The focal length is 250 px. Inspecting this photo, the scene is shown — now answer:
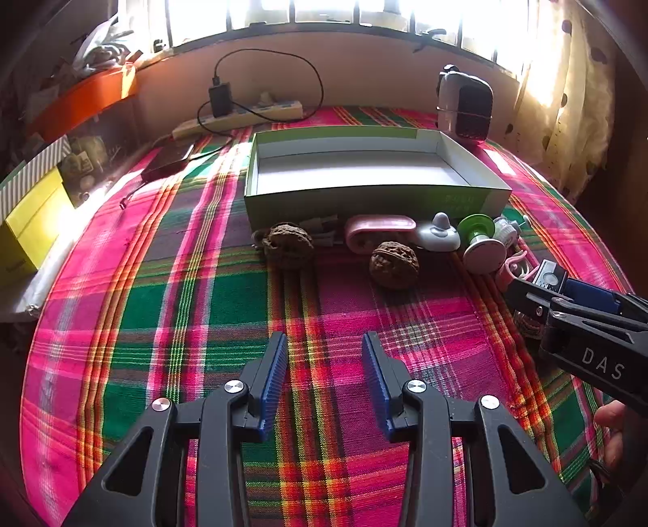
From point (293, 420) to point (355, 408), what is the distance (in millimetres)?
30

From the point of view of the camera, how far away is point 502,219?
0.160 meters

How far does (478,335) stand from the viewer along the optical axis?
0.419 feet

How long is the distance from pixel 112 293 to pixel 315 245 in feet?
0.555

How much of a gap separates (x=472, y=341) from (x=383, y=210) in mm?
111

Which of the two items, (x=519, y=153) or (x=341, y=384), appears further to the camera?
(x=519, y=153)

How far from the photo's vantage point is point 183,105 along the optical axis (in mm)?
407

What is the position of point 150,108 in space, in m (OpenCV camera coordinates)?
(-0.409, -0.395, 0.379)

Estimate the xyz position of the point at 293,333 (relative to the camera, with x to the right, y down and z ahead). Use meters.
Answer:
(-0.017, 0.032, 0.132)

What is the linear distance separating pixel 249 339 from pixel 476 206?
0.698 feet

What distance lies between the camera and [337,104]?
487mm

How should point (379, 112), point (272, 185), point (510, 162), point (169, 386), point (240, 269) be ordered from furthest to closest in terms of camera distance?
point (379, 112), point (510, 162), point (272, 185), point (240, 269), point (169, 386)

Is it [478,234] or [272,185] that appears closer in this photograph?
[478,234]

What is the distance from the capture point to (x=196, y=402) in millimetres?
70

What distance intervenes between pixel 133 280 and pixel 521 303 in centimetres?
27.3

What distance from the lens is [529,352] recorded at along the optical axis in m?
0.116

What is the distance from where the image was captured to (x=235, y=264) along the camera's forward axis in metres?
0.164

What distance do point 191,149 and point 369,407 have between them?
37.6cm

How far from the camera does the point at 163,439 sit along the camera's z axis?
0.048 meters

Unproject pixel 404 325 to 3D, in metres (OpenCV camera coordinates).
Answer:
(0.046, 0.028, 0.135)

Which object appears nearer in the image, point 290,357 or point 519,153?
point 290,357

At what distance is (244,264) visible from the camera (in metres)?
0.164

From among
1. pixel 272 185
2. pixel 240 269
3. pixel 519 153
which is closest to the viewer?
pixel 240 269
